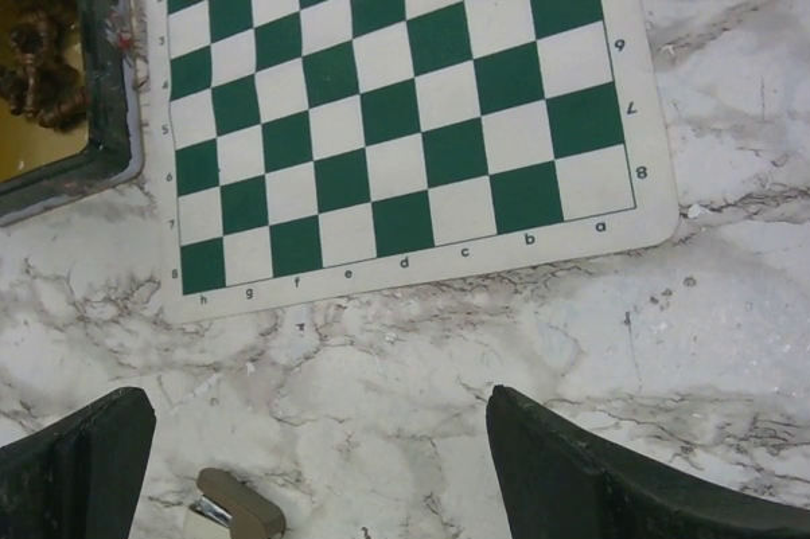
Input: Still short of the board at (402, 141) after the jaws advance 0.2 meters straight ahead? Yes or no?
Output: Yes
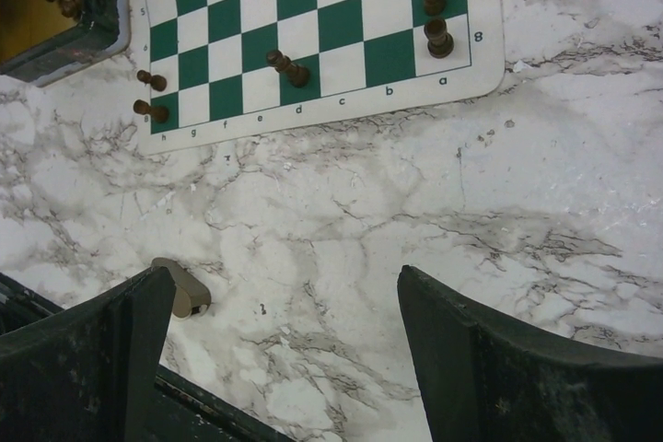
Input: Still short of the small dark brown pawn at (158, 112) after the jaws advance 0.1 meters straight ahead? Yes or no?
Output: Yes
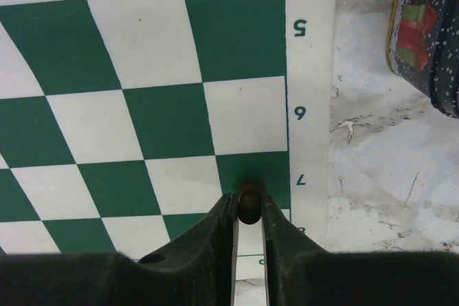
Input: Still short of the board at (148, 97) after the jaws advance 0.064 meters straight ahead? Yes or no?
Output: No
